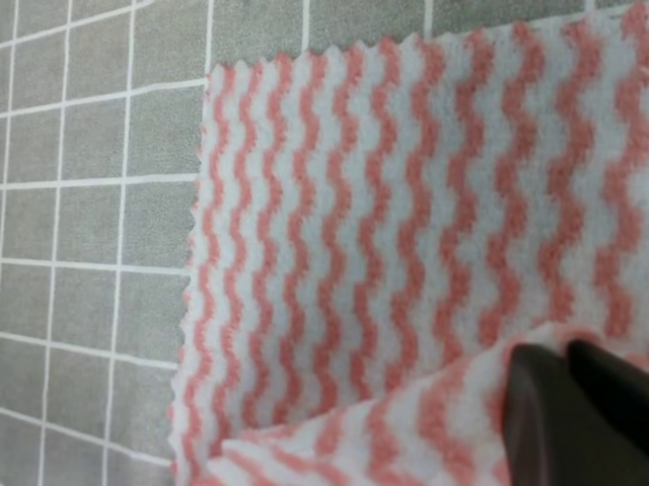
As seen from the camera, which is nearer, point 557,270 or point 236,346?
point 557,270

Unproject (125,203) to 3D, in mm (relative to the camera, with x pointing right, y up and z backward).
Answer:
(-82, 25, -271)

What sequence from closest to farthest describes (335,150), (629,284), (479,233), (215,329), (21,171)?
(629,284) < (479,233) < (335,150) < (215,329) < (21,171)

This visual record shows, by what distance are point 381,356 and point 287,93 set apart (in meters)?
0.099

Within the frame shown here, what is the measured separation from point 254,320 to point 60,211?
13.1cm

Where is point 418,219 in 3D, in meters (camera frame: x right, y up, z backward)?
(0.033, 0.013, -0.192)

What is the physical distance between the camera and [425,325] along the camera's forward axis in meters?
0.189

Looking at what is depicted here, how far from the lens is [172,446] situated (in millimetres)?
246

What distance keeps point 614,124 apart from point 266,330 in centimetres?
12.8

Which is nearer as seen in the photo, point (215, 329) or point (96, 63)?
point (215, 329)

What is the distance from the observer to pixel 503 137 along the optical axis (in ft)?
0.587

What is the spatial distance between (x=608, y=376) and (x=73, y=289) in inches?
9.83

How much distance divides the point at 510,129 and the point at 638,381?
0.343 ft

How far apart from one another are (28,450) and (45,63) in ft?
0.626

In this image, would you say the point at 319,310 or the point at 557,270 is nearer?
the point at 557,270

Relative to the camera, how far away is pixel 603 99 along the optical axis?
0.165m

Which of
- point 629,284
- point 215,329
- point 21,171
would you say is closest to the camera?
point 629,284

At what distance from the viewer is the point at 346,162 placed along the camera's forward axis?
20.7 centimetres

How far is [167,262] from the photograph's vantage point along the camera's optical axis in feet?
0.835

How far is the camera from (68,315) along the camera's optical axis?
0.951 feet

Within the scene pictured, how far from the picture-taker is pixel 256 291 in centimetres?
22.6

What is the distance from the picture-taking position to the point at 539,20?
0.578ft

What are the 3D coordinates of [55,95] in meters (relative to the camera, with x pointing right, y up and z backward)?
(-0.126, 0.081, -0.304)
